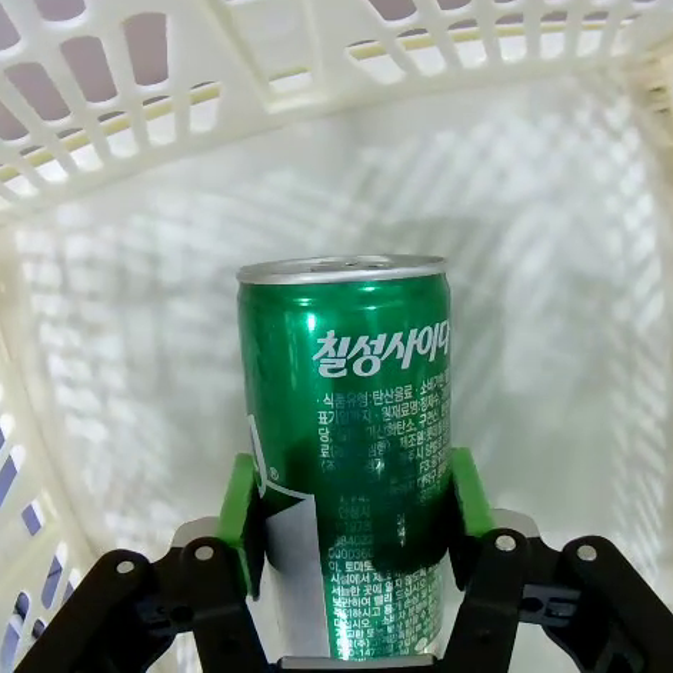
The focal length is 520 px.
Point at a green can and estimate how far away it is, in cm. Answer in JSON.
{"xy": [343, 333], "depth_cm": 10.3}
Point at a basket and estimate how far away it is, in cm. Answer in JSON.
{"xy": [600, 147], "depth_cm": 14.4}
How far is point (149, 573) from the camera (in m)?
0.095
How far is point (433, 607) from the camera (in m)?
0.127
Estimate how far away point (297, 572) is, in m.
0.118
